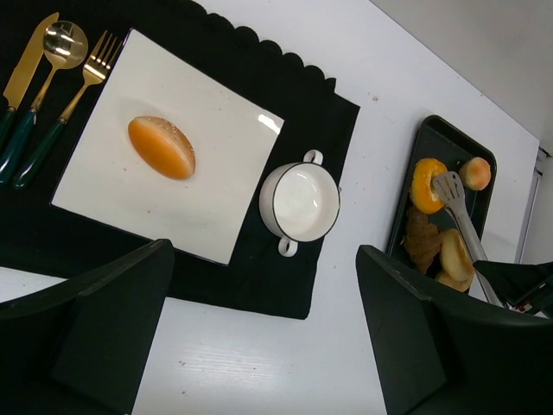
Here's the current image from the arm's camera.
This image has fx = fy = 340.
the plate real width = 0.210 m.
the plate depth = 0.432 m.
